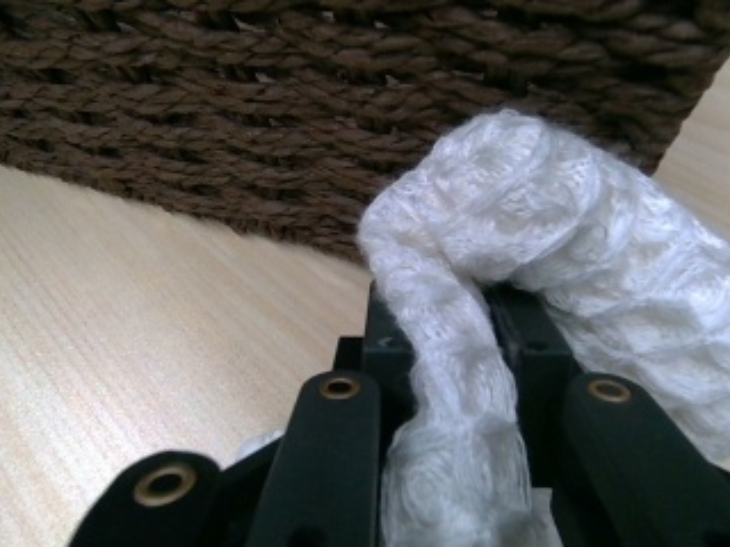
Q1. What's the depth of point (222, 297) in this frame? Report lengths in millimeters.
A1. Roughly 143 millimeters

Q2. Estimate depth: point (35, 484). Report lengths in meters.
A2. Roughly 0.12 meters

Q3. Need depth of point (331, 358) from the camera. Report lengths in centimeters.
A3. Roughly 13 centimeters

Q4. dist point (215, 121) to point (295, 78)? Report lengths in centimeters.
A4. Roughly 3 centimeters

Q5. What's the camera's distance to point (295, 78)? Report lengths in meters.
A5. Roughly 0.10 meters

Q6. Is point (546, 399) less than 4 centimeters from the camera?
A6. No

